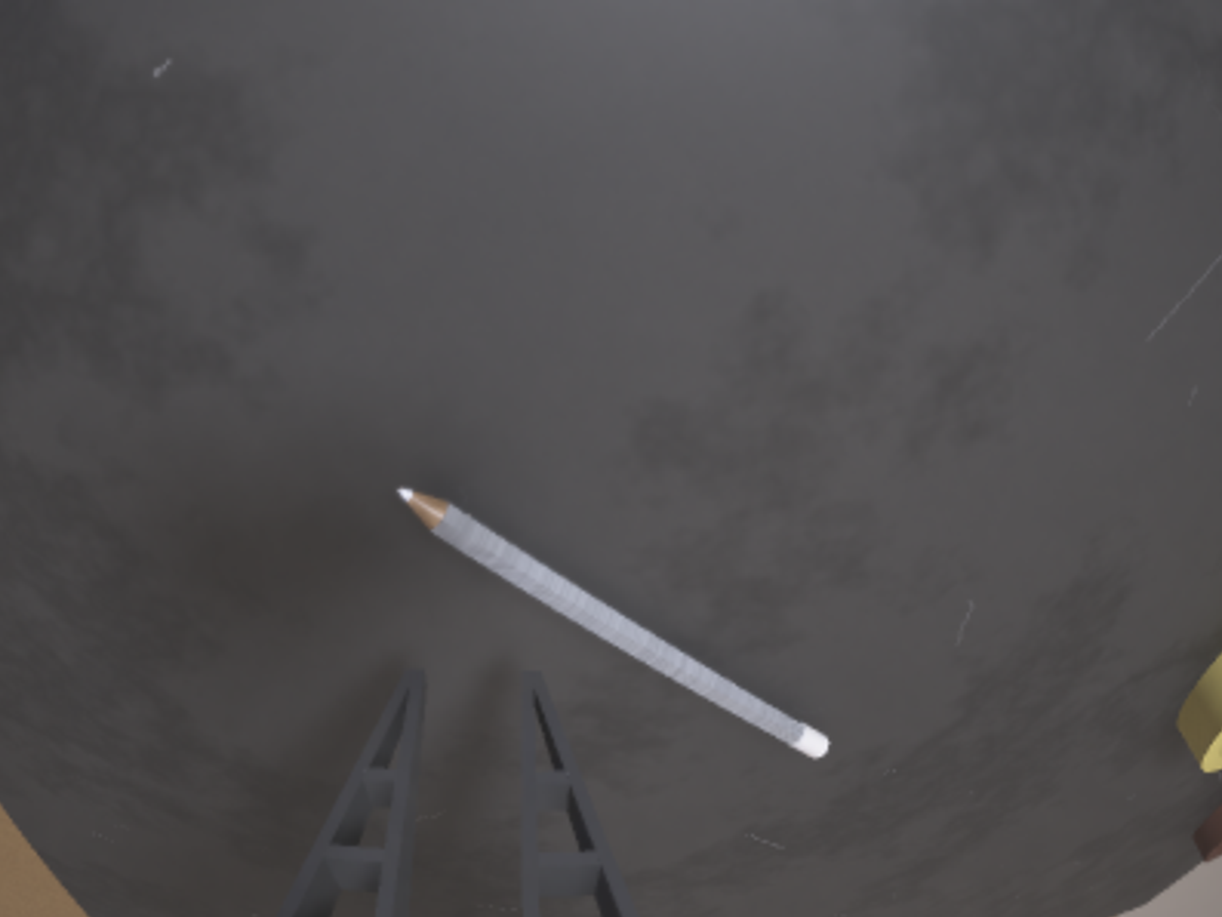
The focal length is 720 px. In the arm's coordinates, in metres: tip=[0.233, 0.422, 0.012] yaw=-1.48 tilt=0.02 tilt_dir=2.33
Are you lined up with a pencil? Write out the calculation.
Pencil: at (604, 620)
Going straight down, the gripper lands at: (478, 618)
Offset right in the picture ~ 0.026 m
Offset up in the picture ~ 0.006 m
Picture right, in the arm's axes = (cos(yaw), sin(yaw)) = (cos(-1.48), sin(-1.48)) = (0.091, -0.996)
Picture up, in the arm's axes = (-sin(yaw), cos(yaw)) = (0.996, 0.091)
Move = offset right * picture right + offset up * picture up = 0.026 * (0.091, -0.996) + 0.006 * (0.996, 0.091) = (0.008, -0.025) m
Target = tip + move = (0.233, 0.422) + (0.008, -0.025) = (0.241, 0.397) m
Distance to move = sqrt(0.008**2 + (-0.025)**2) = 0.026 m
Lined up (within 0.02 m)? 0.026 >= 0.02, so no
